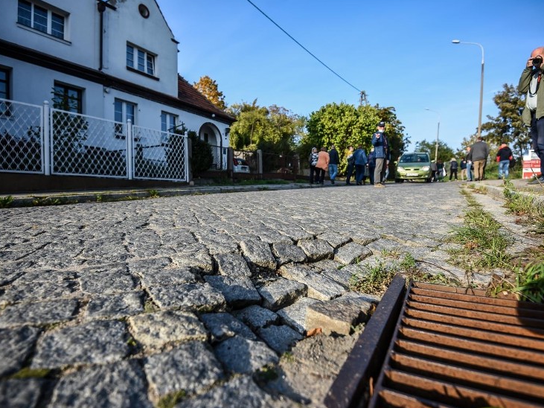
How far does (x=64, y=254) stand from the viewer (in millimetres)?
2314

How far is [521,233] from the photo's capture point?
2972mm

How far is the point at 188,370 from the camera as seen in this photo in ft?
3.73

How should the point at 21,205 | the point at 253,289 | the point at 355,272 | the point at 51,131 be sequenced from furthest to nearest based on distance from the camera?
1. the point at 51,131
2. the point at 21,205
3. the point at 355,272
4. the point at 253,289

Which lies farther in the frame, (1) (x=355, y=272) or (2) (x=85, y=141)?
(2) (x=85, y=141)

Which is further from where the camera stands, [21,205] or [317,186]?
[317,186]

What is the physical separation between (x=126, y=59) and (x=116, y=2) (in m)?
2.27

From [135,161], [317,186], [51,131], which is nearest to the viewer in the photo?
[51,131]

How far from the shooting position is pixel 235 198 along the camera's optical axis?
21.8 ft

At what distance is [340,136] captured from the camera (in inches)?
1001

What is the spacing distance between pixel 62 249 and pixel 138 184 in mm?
7002

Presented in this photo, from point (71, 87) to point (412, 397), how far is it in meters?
14.2

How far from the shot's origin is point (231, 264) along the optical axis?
226 centimetres

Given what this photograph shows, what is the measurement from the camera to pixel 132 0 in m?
14.1

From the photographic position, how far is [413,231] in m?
3.44

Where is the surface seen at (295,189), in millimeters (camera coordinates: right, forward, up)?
(769, 10362, 465)

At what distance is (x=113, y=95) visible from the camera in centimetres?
1301

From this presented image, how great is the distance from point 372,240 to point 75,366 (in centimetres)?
260

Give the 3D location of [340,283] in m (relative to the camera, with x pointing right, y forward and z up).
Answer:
(0.47, 2.21, -0.55)

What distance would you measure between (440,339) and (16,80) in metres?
13.4

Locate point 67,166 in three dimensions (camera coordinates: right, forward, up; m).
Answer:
(-4.75, 7.56, 0.87)

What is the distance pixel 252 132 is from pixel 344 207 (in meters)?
26.5

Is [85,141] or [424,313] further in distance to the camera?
[85,141]
